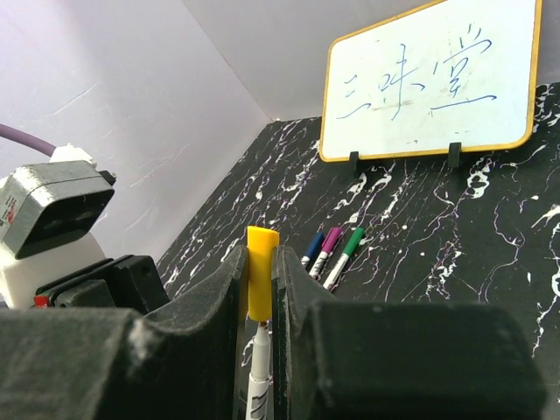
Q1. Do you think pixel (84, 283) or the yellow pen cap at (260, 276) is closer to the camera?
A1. the yellow pen cap at (260, 276)

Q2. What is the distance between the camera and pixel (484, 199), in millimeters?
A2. approx. 386mm

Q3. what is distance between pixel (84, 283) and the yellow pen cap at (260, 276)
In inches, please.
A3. approx. 3.6in

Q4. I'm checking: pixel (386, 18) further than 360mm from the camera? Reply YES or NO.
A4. YES

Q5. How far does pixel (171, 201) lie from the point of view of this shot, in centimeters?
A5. approx. 77.9cm

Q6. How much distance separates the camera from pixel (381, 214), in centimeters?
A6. approx. 46.0cm

